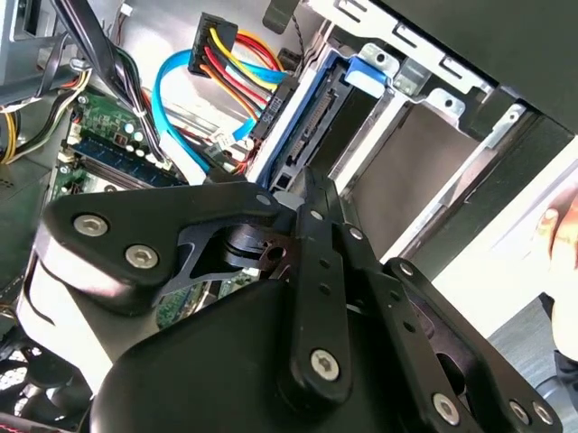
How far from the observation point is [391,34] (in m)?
0.130

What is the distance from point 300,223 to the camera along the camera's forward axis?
0.117 meters

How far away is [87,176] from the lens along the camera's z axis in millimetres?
331

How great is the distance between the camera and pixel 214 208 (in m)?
0.098

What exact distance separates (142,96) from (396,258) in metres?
0.204

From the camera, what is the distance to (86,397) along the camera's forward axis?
12.89 inches

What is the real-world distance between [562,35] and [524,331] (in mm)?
1856

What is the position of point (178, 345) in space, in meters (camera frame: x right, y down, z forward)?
(-0.019, 0.023, 0.062)

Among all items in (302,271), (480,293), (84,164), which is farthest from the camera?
(480,293)

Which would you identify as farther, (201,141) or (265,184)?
(201,141)

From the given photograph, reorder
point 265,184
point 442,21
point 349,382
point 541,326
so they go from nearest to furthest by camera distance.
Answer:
1. point 349,382
2. point 442,21
3. point 265,184
4. point 541,326

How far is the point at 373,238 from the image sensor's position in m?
0.254

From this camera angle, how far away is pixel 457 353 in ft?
0.320

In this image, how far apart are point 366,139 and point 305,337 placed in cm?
12.0

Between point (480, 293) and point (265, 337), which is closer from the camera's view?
point (265, 337)

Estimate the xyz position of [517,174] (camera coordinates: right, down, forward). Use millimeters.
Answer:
(97, -17, 150)

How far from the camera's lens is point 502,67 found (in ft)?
0.428

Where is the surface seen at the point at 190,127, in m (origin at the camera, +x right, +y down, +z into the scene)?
(-0.087, -0.077, 0.317)

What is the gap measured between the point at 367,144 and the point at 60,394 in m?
0.344

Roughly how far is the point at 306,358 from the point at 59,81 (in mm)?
279

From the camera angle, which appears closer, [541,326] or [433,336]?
[433,336]

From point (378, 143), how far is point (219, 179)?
23.2cm

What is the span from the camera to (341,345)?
0.069m
